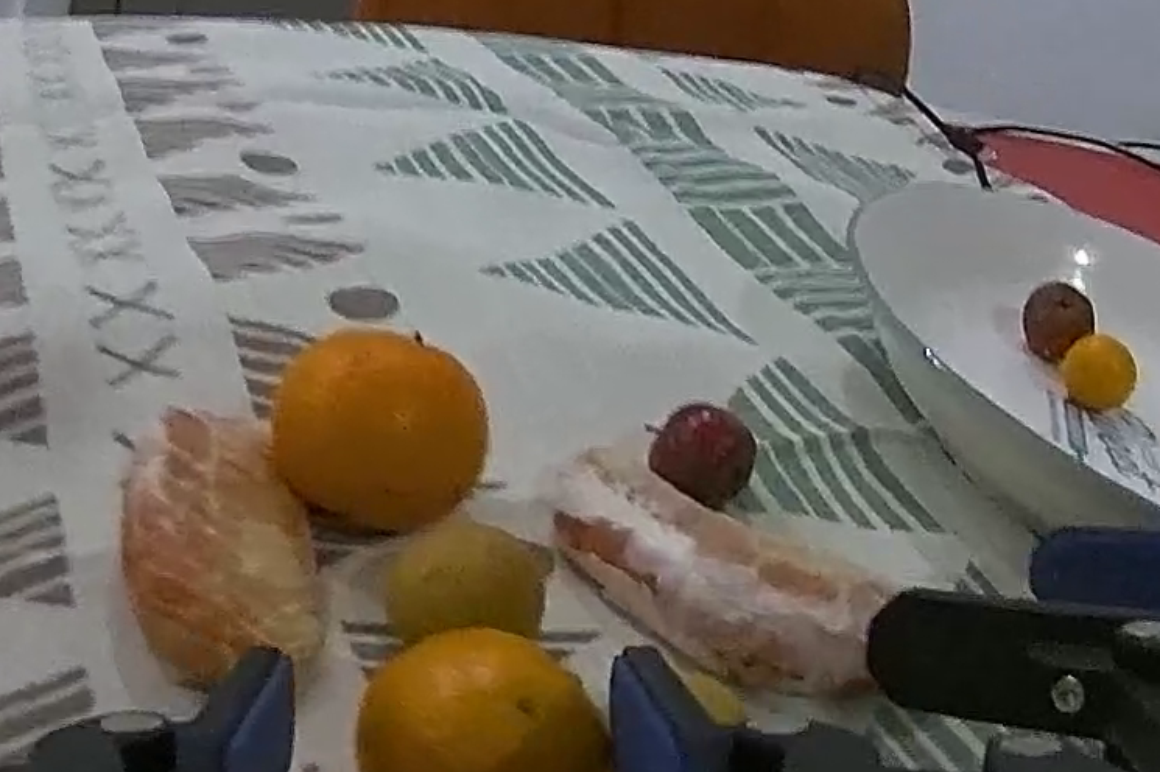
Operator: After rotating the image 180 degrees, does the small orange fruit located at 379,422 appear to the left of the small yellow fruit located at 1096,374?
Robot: no
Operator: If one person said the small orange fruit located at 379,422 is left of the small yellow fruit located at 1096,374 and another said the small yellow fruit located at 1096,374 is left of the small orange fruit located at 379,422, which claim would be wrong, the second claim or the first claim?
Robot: the second claim
